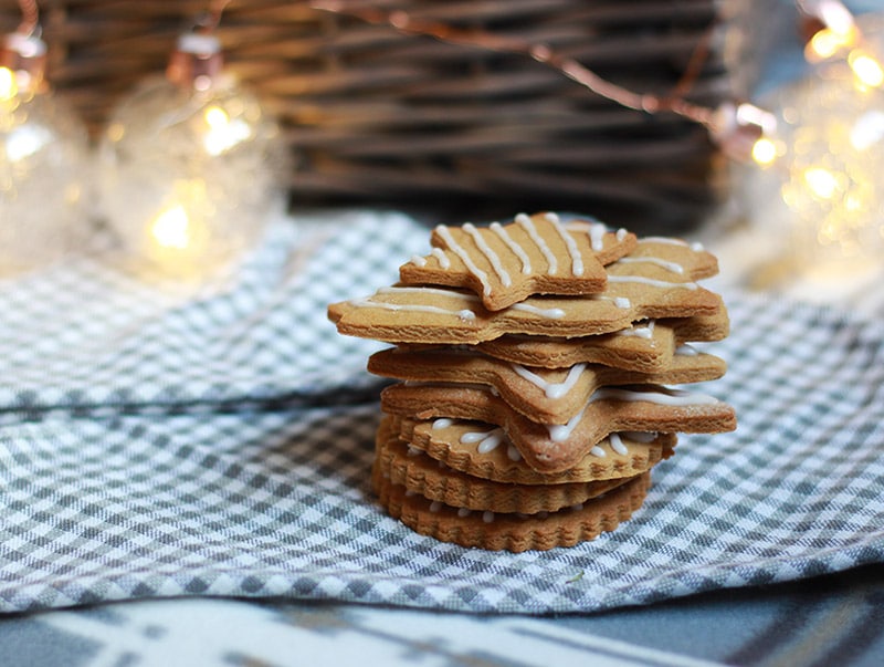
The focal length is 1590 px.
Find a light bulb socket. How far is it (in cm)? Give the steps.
Pixel: (196, 62)
Edge pixels: (177, 84), (214, 37)
Span in the image = √((214 − 177)² + (84 − 37)²) = 60 px
True span ≈ 1.6 cm
Distance = focal length × true span ÷ span in the image = 1590 × 1.6 ÷ 60 = 42.4 cm
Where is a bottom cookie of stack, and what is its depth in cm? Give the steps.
Pixel: (507, 500)
Edge pixels: (375, 487), (642, 500)
Span in the image = √((642 − 375)² + (500 − 487)²) = 267 px
True span ≈ 5.4 cm
Distance = focal length × true span ÷ span in the image = 1590 × 5.4 ÷ 267 = 32.2 cm
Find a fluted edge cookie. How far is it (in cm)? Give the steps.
Pixel: (512, 523)
Edge pixels: (388, 512), (631, 517)
Span in the image = √((631 − 388)² + (517 − 512)²) = 243 px
True span ≈ 4.9 cm
Distance = focal length × true span ÷ span in the image = 1590 × 4.9 ÷ 243 = 32.1 cm
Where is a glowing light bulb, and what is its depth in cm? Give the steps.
Pixel: (191, 165)
Edge pixels: (180, 273), (202, 37)
Span in the image = √((202 − 180)² + (273 − 37)²) = 237 px
True span ≈ 6.6 cm
Distance = focal length × true span ÷ span in the image = 1590 × 6.6 ÷ 237 = 44.3 cm
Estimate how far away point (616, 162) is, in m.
0.473
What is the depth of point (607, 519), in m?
0.321
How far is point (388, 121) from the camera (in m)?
0.479
